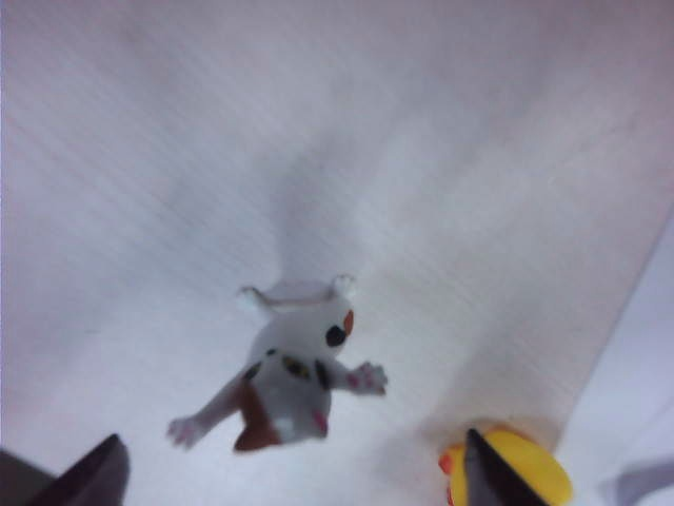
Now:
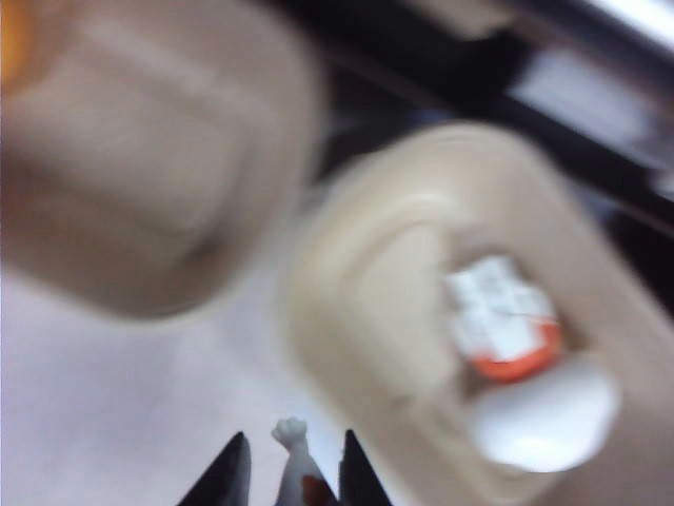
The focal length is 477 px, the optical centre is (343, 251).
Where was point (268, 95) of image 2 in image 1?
out of view
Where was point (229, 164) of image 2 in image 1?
out of view
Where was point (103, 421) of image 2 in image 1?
[435, 45]
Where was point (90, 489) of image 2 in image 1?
[378, 152]
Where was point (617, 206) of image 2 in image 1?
out of view
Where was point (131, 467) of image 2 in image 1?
[448, 137]
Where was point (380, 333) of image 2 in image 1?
out of view
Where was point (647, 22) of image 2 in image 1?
out of view
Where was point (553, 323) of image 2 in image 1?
out of view
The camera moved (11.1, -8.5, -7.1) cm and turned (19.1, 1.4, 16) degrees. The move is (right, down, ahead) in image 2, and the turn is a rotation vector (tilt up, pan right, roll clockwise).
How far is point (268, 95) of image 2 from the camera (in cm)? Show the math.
Same point in image 1: out of view, so can't triangulate
Depth ~ 18.5 cm
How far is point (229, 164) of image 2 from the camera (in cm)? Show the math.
Same point in image 1: out of view, so can't triangulate
Depth ~ 20.5 cm
